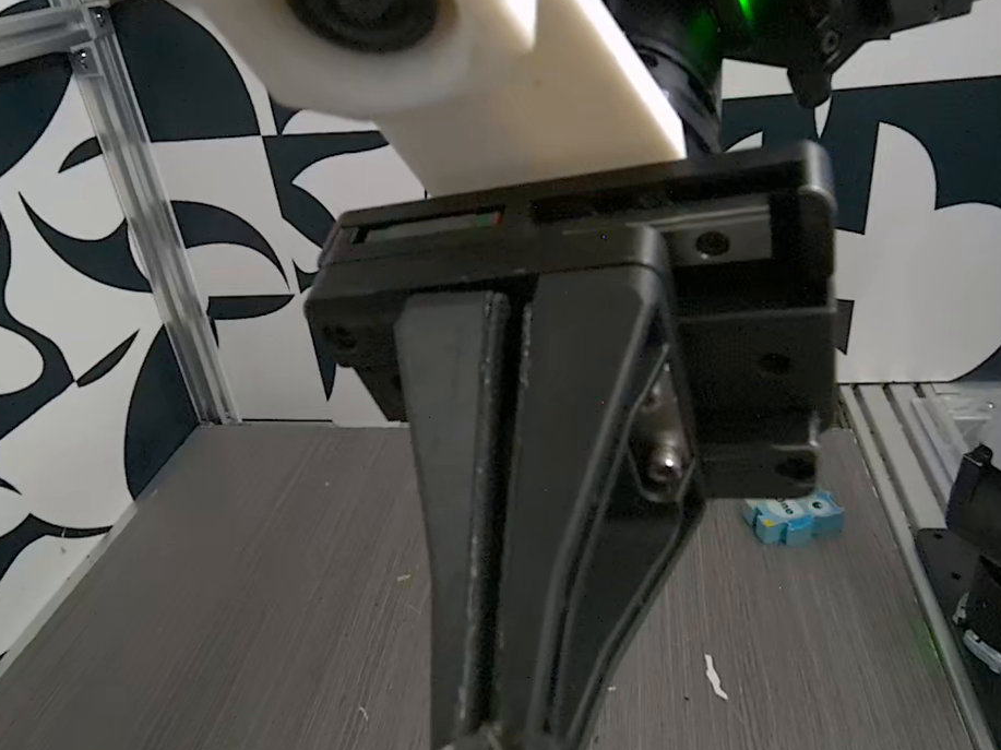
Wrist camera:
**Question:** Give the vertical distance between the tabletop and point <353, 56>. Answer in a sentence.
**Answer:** Point <353, 56> is 429 mm above the tabletop.

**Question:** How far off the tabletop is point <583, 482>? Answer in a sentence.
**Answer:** Relative to the tabletop, the height of point <583, 482> is 374 mm.

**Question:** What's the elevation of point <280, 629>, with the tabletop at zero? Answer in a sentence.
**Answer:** Measured up from the tabletop, point <280, 629> is at 0 mm.

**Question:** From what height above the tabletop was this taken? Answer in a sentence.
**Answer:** The lens's height over the tabletop is 440 mm.

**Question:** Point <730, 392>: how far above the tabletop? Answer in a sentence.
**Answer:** Point <730, 392> is 359 mm above the tabletop.

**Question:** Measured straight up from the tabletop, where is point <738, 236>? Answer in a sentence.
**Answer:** Measured up from the tabletop, point <738, 236> is at 393 mm.

